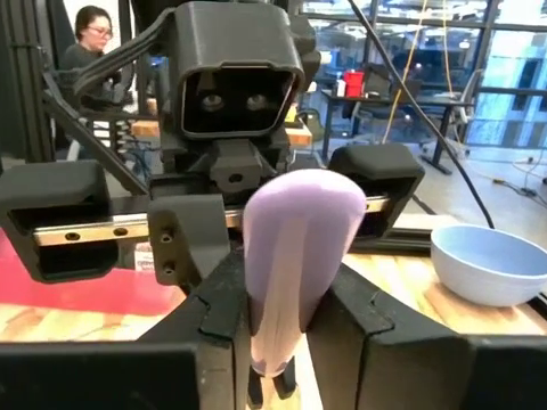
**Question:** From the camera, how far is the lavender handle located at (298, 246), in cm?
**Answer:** 7.1cm

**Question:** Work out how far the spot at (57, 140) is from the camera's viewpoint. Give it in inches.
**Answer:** 23.0in

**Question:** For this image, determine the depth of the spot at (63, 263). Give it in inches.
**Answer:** 6.7in

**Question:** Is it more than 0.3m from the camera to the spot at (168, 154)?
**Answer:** no

